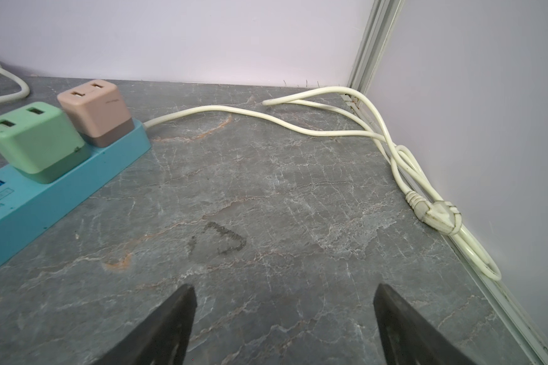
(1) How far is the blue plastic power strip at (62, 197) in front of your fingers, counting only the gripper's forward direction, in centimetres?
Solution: ~9.2 centimetres
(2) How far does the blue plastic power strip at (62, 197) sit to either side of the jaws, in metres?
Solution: Left 0.185 metres
